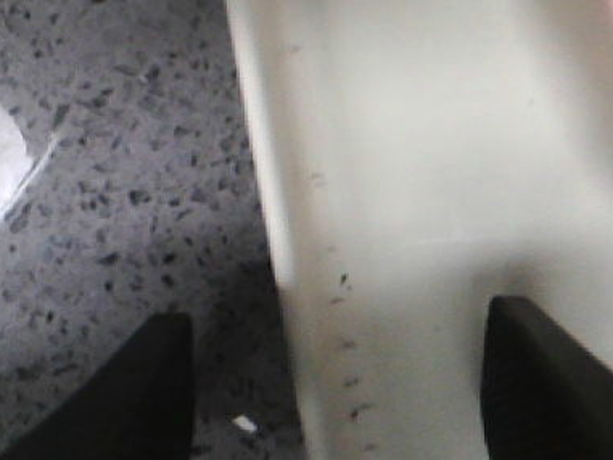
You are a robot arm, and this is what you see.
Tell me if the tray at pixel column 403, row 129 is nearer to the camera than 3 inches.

no

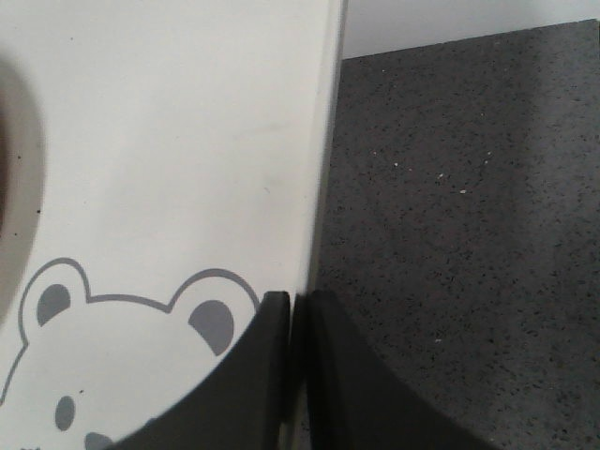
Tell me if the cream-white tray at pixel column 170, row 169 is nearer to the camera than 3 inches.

no

